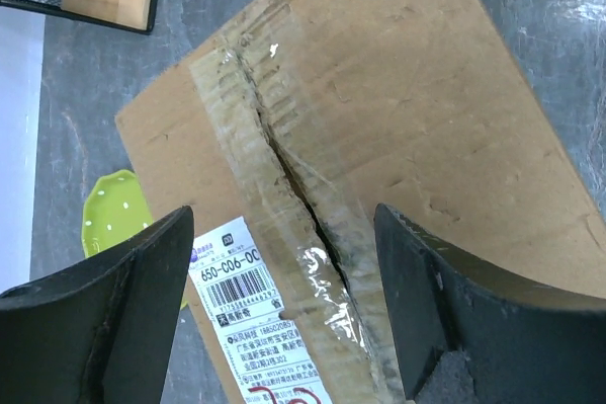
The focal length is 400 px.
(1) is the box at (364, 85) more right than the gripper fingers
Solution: Yep.
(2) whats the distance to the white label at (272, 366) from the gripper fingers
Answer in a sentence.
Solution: The gap between the jaw tips and the white label is about 0.087 meters.
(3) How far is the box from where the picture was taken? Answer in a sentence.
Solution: The box lies at roughly 0.149 meters from the camera.
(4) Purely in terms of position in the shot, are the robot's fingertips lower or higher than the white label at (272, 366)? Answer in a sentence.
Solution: In the shot, the robot's fingertips appear higher than the white label at (272, 366).
